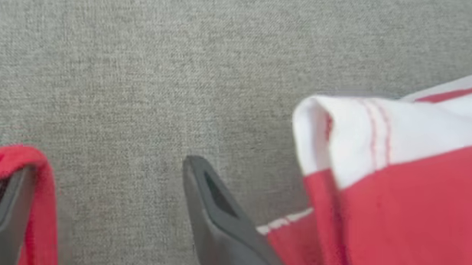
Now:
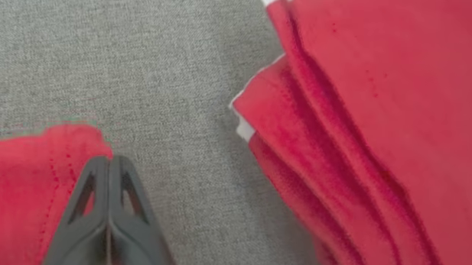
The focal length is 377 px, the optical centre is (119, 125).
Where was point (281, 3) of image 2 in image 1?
[324, 177]
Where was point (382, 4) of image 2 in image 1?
[437, 192]
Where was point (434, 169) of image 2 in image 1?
out of view
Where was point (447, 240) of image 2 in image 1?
out of view
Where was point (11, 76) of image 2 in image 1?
out of view
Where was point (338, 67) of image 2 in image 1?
out of view
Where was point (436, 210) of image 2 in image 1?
out of view
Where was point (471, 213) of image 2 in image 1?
out of view
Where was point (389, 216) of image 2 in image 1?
out of view
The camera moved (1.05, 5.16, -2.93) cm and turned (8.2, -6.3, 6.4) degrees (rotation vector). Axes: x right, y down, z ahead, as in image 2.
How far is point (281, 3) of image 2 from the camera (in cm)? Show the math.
Same point in image 1: (324, 177)
Lens distortion: small
With the camera's turn undone = (324, 177) rotated by (-8.2, 6.3, -6.4) degrees = (396, 211)
Disparity in y = 211 - 3 = 208 px
Pixels from centre = 211 - 125 = 86 px
Depth = (focal length × move down - pixels from centre × move ahead) / disparity = (377 × 5.16 - 86 × (-2.93)) / 208 = (1945.32 - (-251.98)) / 208 = 2197.3 / 208 = 10.6 cm
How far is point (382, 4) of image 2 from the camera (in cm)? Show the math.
Same point in image 1: (437, 192)
Lens distortion: too large to triangulate
Estimated depth ≈ 10.2 cm
